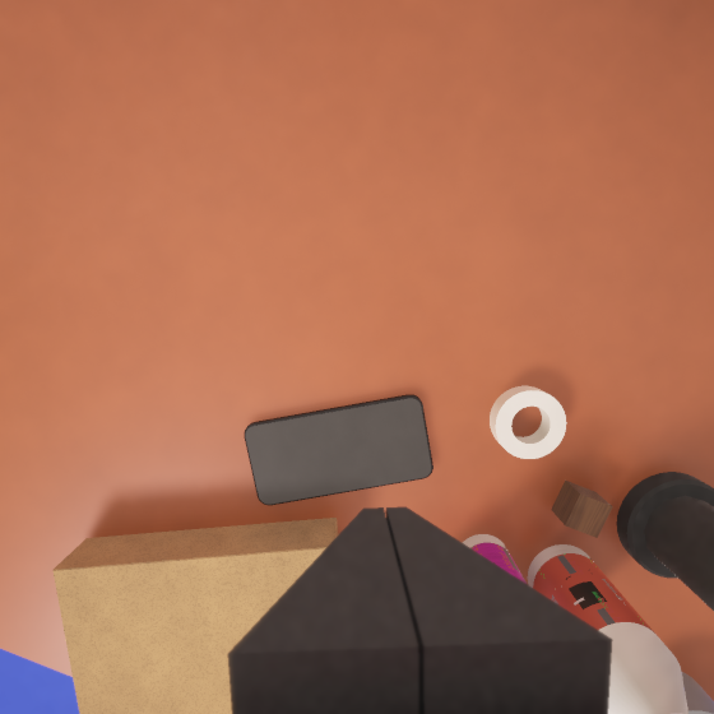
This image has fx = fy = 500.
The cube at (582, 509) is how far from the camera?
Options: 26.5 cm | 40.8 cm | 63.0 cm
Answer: 40.8 cm
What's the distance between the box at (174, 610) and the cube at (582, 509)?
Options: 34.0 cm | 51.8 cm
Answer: 34.0 cm
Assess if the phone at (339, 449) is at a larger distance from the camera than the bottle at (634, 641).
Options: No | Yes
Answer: Yes
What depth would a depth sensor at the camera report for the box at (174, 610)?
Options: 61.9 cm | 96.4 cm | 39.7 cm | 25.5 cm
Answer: 39.7 cm
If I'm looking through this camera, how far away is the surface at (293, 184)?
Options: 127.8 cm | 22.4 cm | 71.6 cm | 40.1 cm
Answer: 40.1 cm
